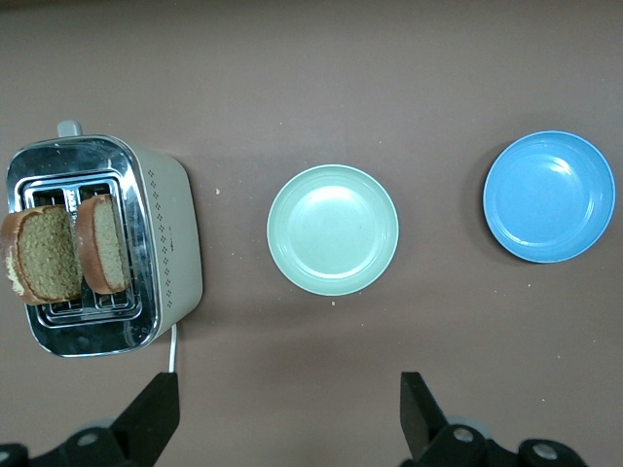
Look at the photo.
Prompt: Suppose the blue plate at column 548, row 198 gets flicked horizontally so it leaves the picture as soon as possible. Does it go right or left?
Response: right

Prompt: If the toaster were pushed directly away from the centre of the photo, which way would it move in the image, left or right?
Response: left

